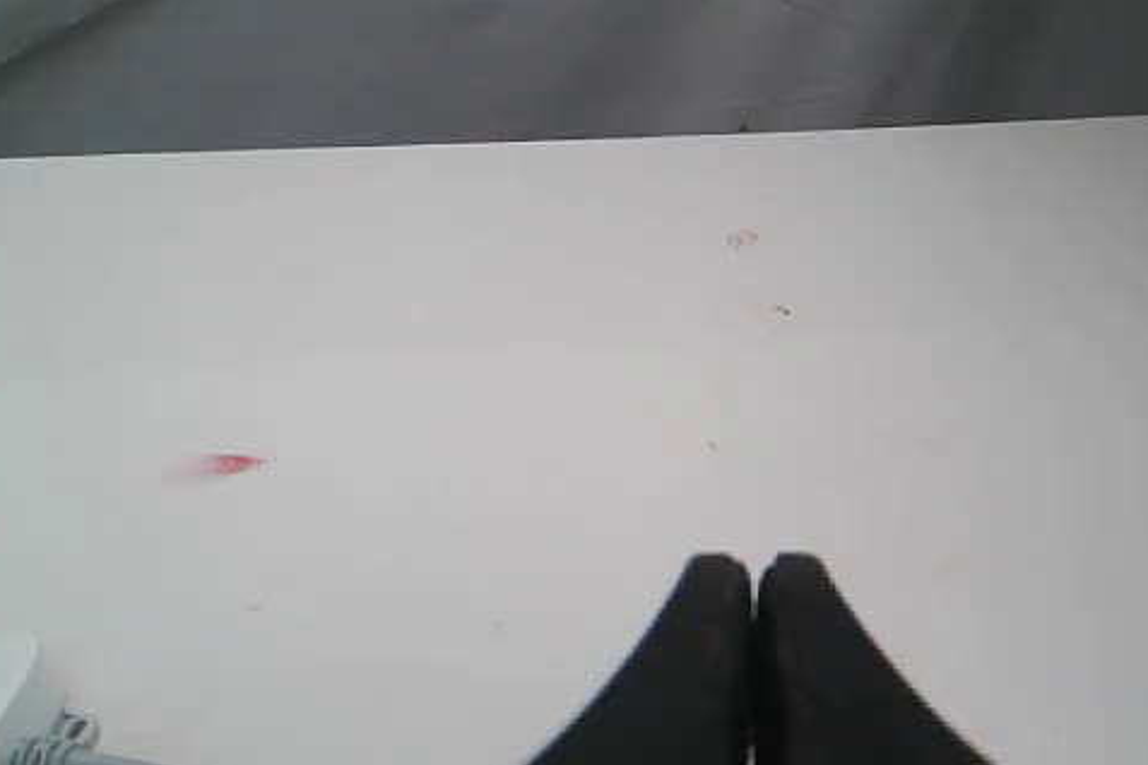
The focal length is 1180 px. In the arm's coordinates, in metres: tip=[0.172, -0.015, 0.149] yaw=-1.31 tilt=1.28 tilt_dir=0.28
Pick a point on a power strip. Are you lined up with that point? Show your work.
Power strip: at (13, 694)
Where the gripper would land if it went straight down: below the picture
Gap right in the picture ~ -0.185 m
Gap up in the picture ~ 0.117 m
Picture right, in the arm's axes = (cos(yaw), sin(yaw)) = (cos(-1.31), sin(-1.31)) = (0.258, -0.966)
Picture up, in the arm's axes = (-sin(yaw), cos(yaw)) = (0.966, 0.258)
Move = gap right * picture right + gap up * picture up = -0.185 * (0.258, -0.966) + 0.117 * (0.966, 0.258) = (0.065, 0.209) m
New position = tip + move = (0.172, -0.015) + (0.065, 0.209) = (0.237, 0.194) m
Length of the move = sqrt(0.065**2 + 0.209**2) = 0.219 m
Lined up (within 0.02 m)? 0.219 >= 0.02, so no
